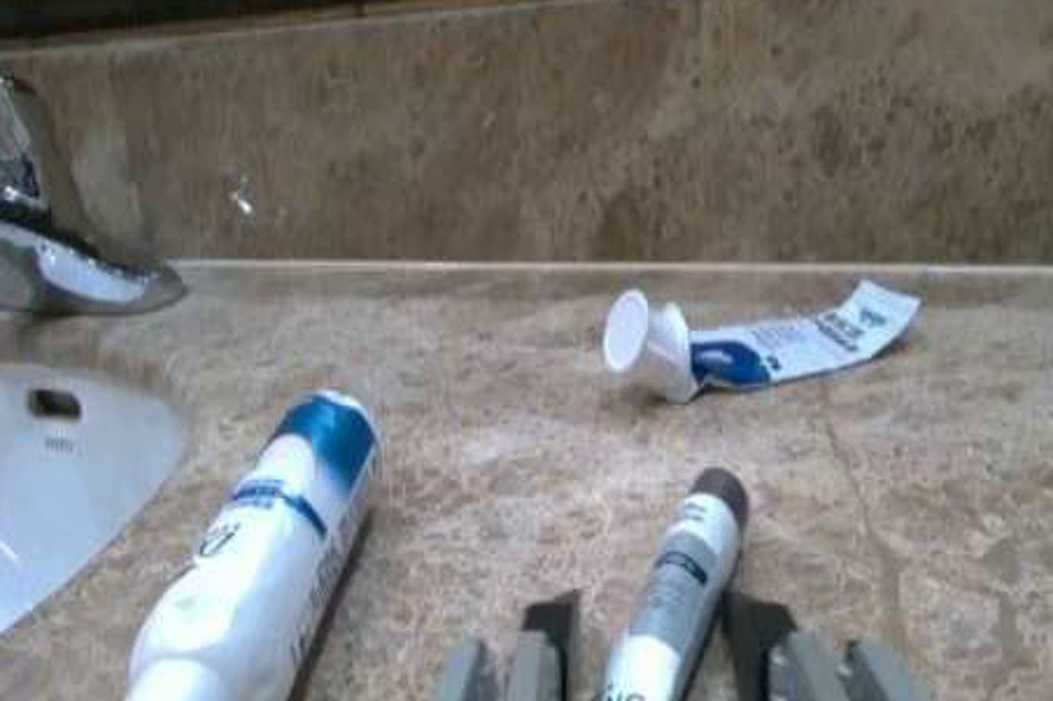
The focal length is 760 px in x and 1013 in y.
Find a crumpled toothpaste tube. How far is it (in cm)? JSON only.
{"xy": [762, 343], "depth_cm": 36.9}
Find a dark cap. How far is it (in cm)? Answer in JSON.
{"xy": [725, 490], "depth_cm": 24.9}
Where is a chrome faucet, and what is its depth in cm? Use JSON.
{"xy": [5, 217], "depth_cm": 46.0}
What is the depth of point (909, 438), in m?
0.299
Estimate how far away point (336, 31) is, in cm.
48.9
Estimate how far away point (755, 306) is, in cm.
41.7
